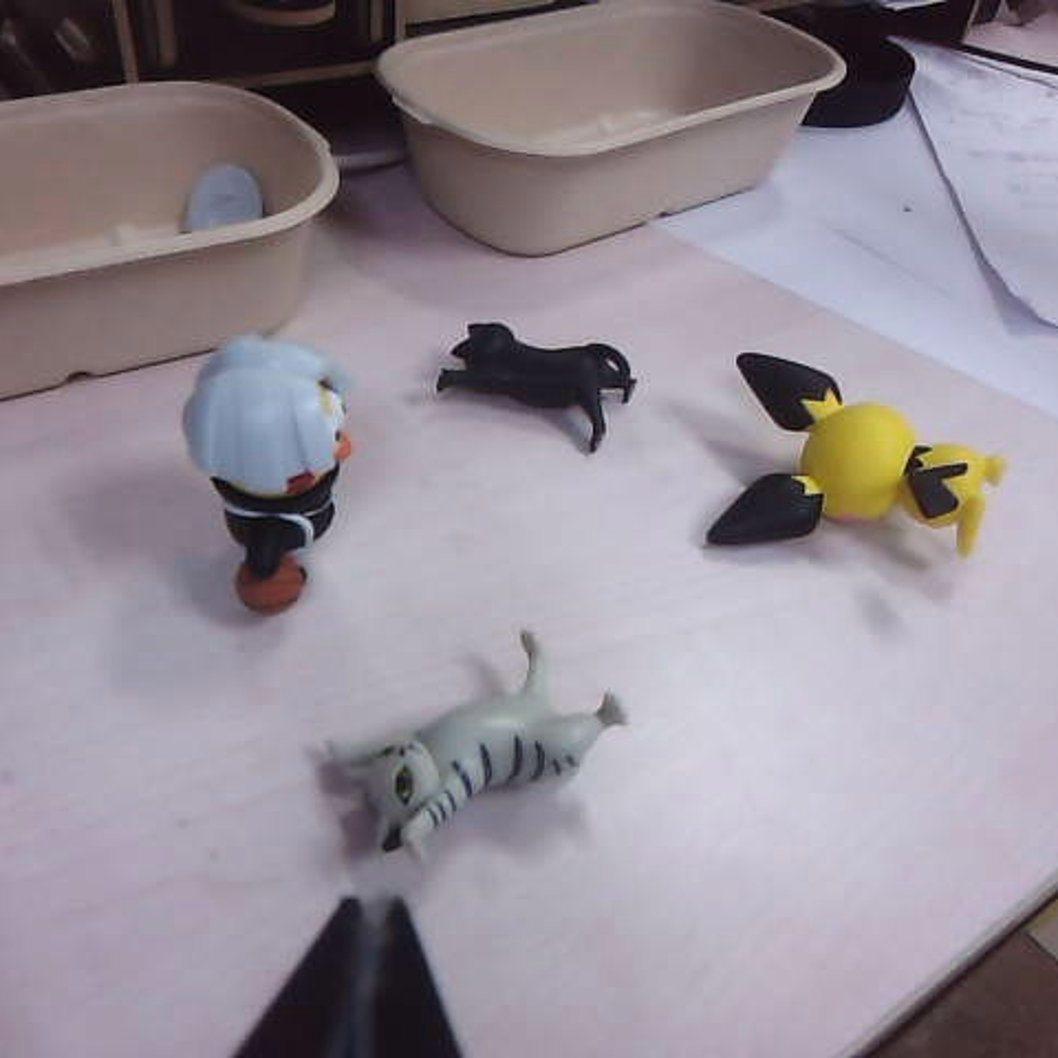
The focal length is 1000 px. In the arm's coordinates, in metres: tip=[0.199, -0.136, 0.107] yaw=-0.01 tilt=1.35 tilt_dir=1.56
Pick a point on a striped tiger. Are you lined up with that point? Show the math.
Striped tiger: at (479, 768)
Going straight down, the gripper lands: below the picture
Offset right in the picture ≈ 0.012 m
Offset up in the picture ≈ 0.072 m
Picture right, in the arm's axes = (cos(yaw), sin(yaw)) = (cos(-0.01), sin(-0.01)) = (1.000, -0.010)
Picture up, in the arm's axes = (-sin(yaw), cos(yaw)) = (0.010, 1.000)
Move = offset right × picture right + offset up × picture up = 0.012 × (1.000, -0.010) + 0.072 × (0.010, 1.000) = (0.013, 0.072) m
Target = tip + move = (0.199, -0.136) + (0.013, 0.072) = (0.212, -0.064) m
Distance to move = √(0.013² + 0.072²) = 0.073 m
Lined up (within 0.02 m)? 0.073 ≥ 0.02, so no
